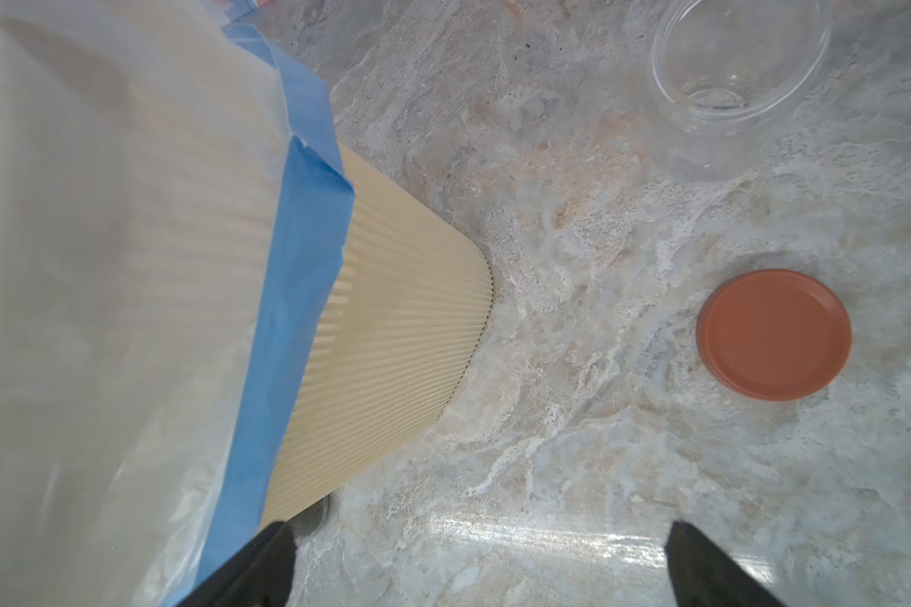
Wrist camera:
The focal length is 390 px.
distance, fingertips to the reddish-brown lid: 26 cm.
